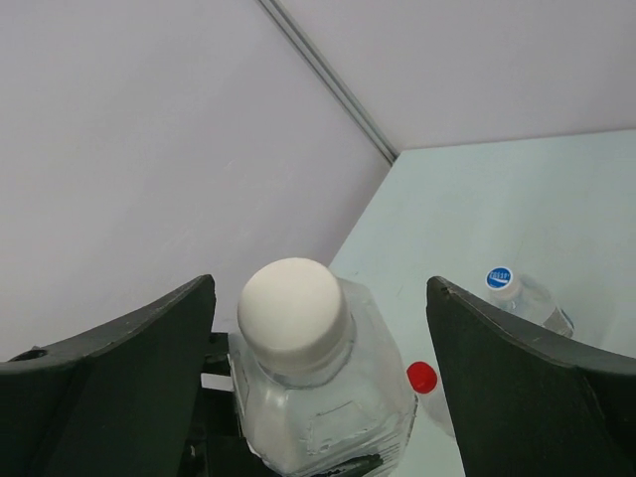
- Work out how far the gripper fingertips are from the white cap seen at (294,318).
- approximately 2.2 cm
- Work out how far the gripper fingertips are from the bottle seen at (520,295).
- approximately 33.0 cm
